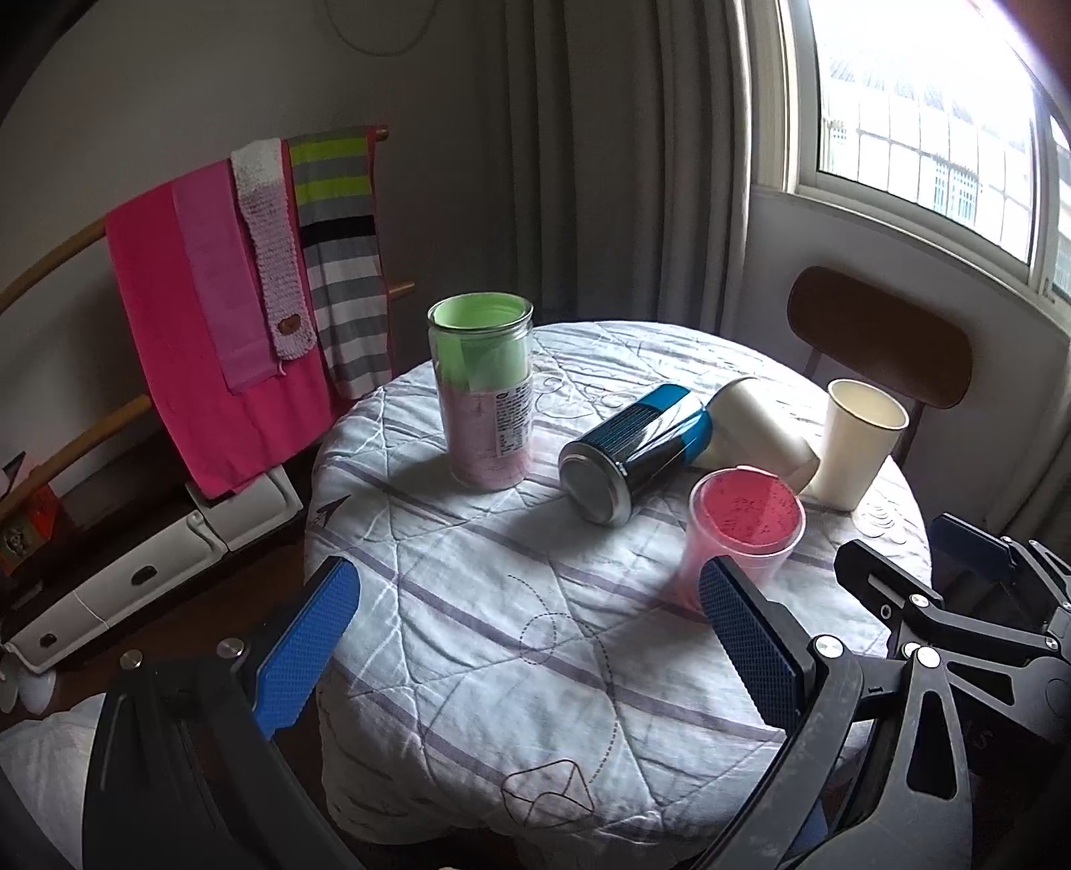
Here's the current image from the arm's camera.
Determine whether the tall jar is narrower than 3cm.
No.
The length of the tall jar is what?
13.9cm.
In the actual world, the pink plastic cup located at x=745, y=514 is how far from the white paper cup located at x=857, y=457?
10.9cm.
